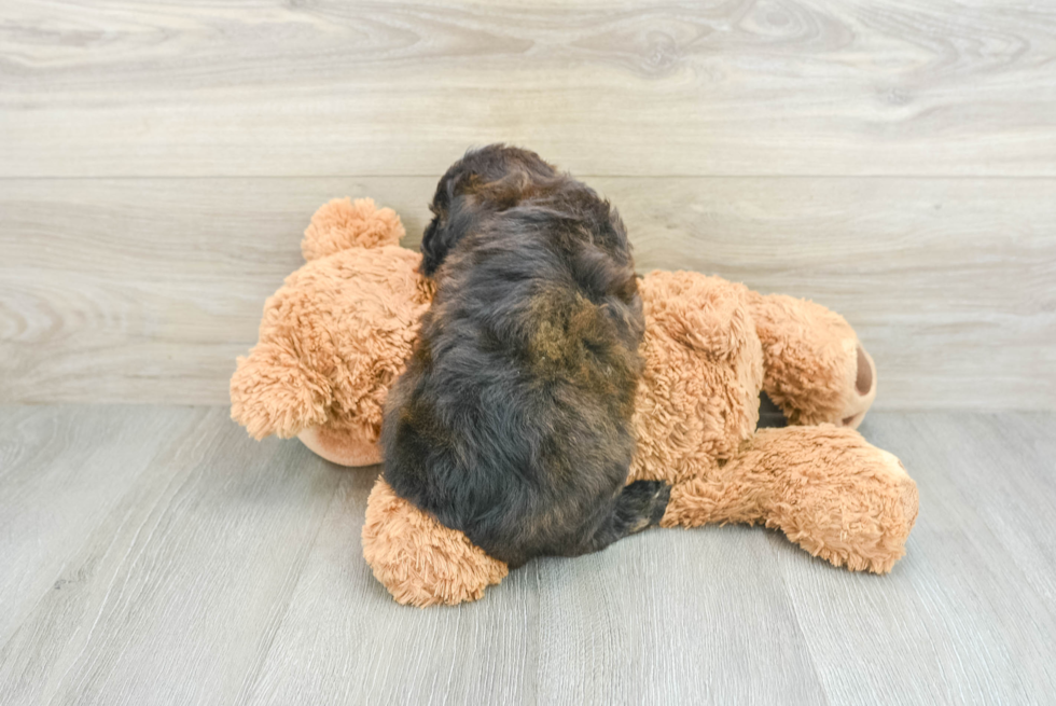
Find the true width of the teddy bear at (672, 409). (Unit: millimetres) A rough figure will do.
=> Close to 252 millimetres.
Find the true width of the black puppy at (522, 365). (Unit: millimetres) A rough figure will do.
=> Close to 148 millimetres.
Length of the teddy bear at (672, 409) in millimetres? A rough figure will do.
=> Roughly 475 millimetres.
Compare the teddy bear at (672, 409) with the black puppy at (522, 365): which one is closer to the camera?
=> I'd say the black puppy.
